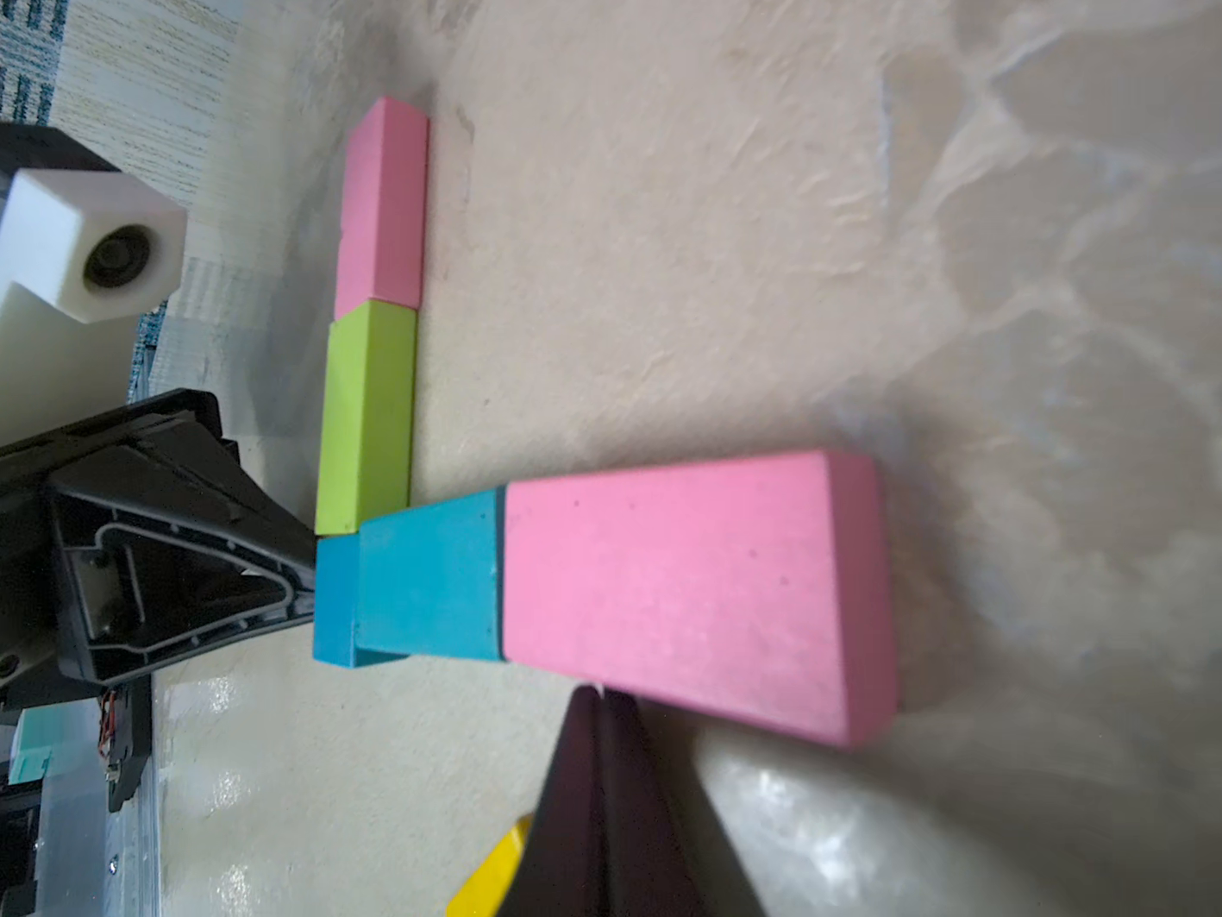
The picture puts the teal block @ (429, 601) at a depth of 0.120 m.
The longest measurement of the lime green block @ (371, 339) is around 0.057 m.
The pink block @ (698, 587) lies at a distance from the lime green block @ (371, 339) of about 0.123 m.
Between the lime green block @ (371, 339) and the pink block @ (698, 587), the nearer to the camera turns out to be the pink block.
